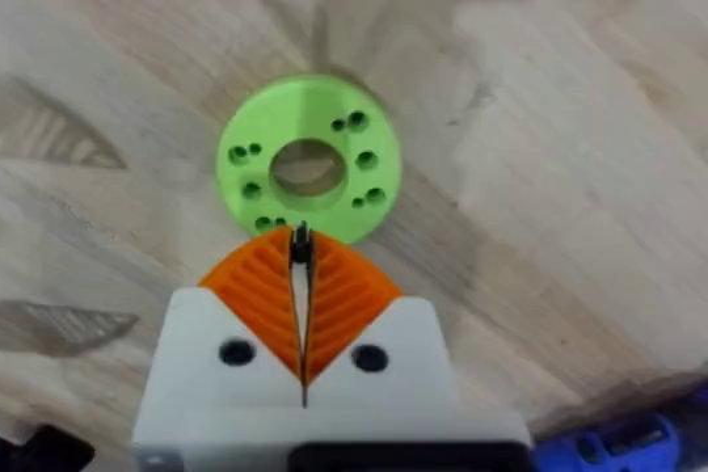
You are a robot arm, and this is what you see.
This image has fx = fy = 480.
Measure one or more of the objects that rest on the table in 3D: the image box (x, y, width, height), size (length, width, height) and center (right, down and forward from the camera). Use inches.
- green plastic ring: [216, 75, 185, 169]; [3.4, 3.1, 0.9]; [-0.9, -1.5, 9.2] in

